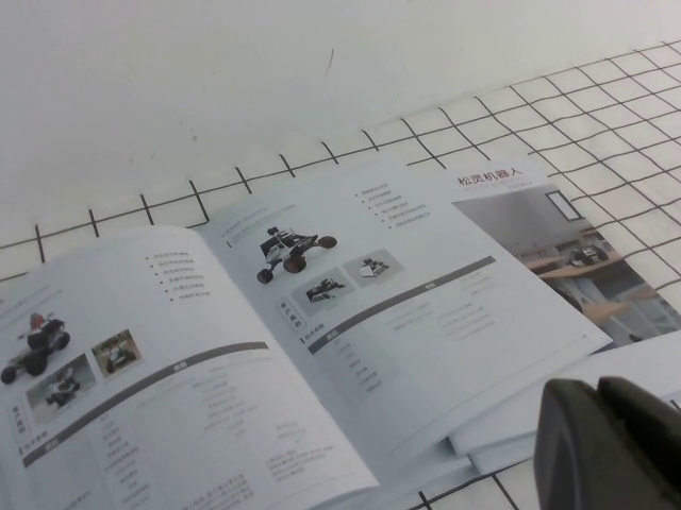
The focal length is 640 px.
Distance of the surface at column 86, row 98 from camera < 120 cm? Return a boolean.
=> True
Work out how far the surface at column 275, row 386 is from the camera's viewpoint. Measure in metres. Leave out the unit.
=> 0.444
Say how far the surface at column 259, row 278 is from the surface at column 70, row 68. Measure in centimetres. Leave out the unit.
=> 22.6
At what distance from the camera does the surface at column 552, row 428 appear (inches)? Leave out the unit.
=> 4.1
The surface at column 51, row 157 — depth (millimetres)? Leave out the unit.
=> 567
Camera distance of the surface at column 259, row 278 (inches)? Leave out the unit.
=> 20.9
